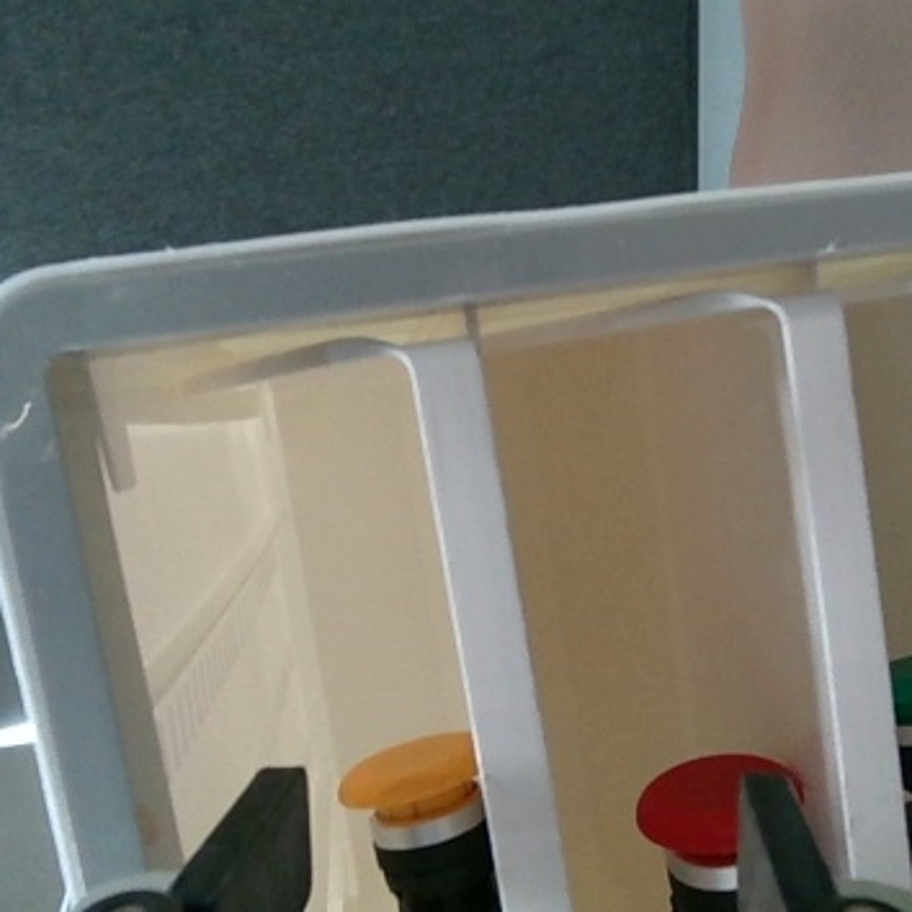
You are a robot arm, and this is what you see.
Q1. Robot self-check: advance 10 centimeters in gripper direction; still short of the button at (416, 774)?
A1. no

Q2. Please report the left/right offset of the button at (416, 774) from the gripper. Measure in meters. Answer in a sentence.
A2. To be in line with the button at (416, 774), the fingertips should slide 0.028 meters to the left.

